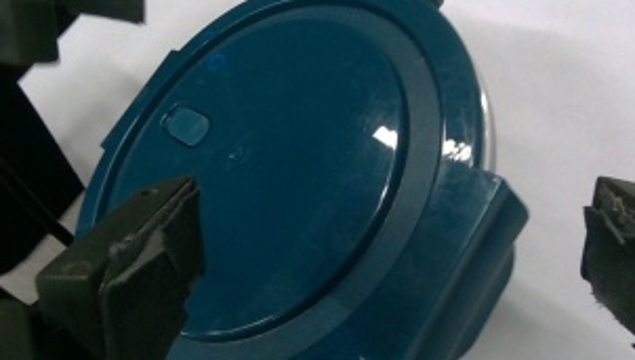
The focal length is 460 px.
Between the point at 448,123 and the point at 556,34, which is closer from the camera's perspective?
the point at 448,123

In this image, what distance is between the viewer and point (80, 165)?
32.3 centimetres

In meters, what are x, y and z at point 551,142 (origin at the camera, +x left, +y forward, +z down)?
(-0.089, 0.166, -0.014)

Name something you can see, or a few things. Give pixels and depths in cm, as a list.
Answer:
- lid clip (455, 278): 9.7 cm

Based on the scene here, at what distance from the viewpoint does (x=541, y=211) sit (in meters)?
0.158

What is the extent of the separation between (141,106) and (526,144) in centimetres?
14.9

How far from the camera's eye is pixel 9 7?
0.151m

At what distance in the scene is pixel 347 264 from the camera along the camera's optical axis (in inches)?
4.41

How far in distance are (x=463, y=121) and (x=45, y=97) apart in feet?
1.275

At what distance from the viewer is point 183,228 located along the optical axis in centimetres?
8.1

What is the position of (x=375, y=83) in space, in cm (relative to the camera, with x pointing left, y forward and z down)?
(-1.7, 13.0, -2.8)

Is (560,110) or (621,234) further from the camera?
(560,110)

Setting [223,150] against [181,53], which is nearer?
[223,150]

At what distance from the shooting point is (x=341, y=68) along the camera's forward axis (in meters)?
0.139

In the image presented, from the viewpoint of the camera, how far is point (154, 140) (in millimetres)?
171

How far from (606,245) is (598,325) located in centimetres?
7.1

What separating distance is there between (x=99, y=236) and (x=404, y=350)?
63 millimetres

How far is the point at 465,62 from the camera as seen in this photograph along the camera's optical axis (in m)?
0.118
